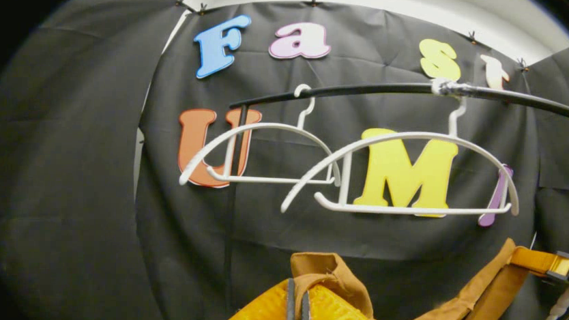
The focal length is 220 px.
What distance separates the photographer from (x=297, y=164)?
656 mm

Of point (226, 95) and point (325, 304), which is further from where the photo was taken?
point (226, 95)

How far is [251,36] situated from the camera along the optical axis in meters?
0.692

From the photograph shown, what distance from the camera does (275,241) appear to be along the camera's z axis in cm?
62.2

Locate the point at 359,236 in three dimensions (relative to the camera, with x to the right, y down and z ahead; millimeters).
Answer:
(221, 254, 583)

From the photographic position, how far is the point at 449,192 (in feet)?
1.822

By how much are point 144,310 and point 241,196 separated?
0.732 meters

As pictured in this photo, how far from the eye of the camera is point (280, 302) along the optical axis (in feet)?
0.302

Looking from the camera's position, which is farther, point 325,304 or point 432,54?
point 432,54

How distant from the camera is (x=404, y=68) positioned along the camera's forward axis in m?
0.612

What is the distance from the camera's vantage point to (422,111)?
0.595 m

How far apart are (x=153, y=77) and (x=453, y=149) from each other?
3.600 feet

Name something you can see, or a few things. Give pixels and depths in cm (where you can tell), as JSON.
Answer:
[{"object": "brown shirt", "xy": [451, 318]}, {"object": "black rail", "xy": [383, 89], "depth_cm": 25.8}]

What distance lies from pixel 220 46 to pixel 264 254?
847mm

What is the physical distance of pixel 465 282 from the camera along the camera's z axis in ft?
1.654

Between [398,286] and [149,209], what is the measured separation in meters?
0.944

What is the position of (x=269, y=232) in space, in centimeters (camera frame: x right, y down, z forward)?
(-4.7, 24.8, 62.9)
